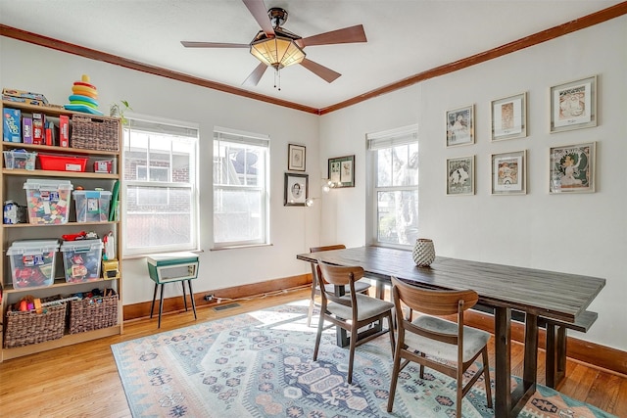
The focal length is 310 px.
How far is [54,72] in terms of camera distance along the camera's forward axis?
2.85 meters

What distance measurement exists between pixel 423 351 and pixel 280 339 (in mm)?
1440

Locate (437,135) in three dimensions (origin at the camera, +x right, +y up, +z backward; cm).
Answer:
(135, 80, -339)

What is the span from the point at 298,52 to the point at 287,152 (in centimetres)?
225

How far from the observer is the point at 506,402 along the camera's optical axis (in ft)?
5.60

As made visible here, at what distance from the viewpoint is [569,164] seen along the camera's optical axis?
252 cm

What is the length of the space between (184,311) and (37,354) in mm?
1263

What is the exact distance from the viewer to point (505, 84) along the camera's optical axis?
9.47 feet

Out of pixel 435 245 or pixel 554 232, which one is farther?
pixel 435 245

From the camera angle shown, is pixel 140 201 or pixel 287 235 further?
pixel 287 235

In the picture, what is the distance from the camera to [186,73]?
138 inches

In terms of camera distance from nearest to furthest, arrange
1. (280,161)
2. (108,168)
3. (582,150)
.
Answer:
(582,150) < (108,168) < (280,161)

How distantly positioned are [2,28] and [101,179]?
1.39m

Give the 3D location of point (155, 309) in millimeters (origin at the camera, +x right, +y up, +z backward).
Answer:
(-1747, -1114, -3438)

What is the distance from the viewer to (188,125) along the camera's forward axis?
360 cm

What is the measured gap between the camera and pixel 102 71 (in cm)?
307

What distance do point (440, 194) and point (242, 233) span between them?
2.50 metres

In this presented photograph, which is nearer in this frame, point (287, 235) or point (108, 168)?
point (108, 168)

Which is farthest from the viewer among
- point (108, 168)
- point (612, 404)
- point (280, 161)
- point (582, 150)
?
point (280, 161)

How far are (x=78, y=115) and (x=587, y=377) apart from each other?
4.52 meters

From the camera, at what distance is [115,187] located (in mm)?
2904

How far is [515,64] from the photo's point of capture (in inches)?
111

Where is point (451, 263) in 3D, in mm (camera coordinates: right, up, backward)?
(1113, -444, -2518)
